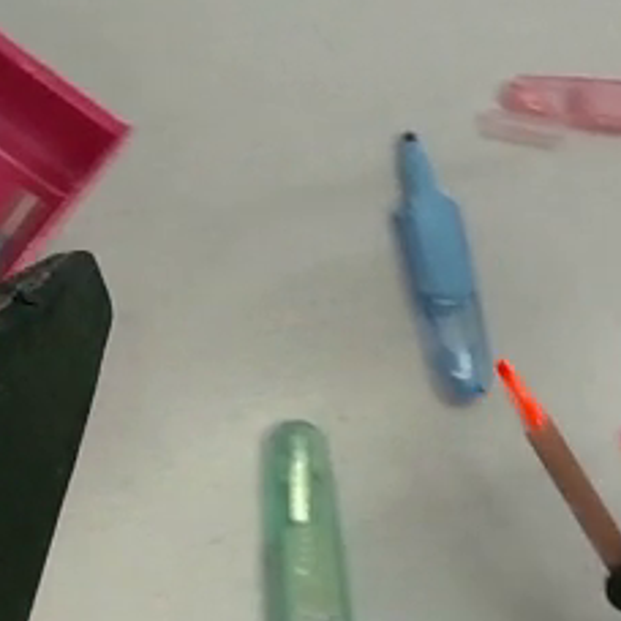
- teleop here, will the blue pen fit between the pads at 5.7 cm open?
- yes
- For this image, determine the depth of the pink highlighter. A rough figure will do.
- 52 cm
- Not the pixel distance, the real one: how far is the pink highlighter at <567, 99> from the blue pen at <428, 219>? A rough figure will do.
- 11 cm
